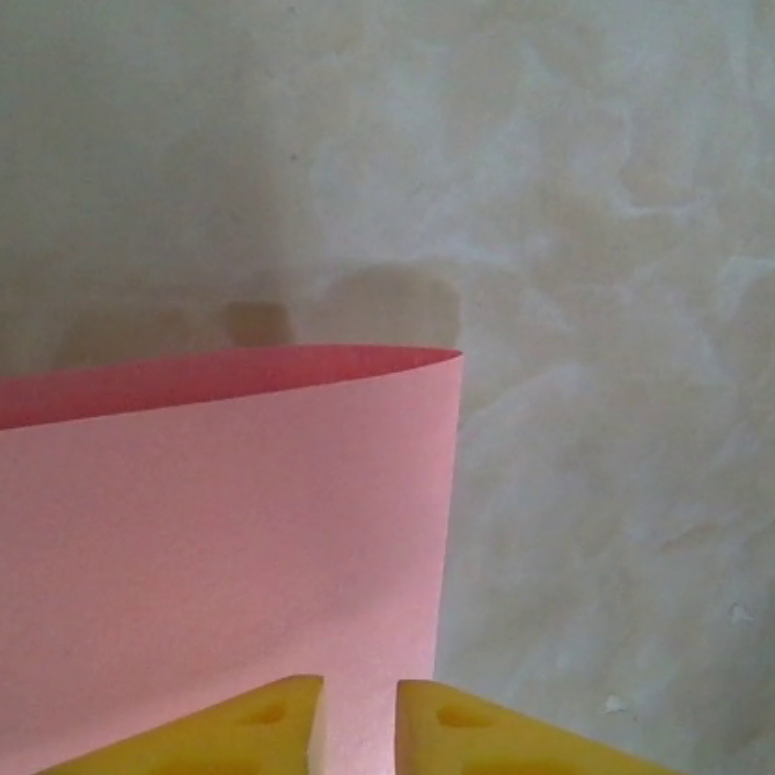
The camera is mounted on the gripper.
1. Is the paper at pixel 145,555 less than 1.5 centimeters away from the gripper tips or not? (yes/no)
No.
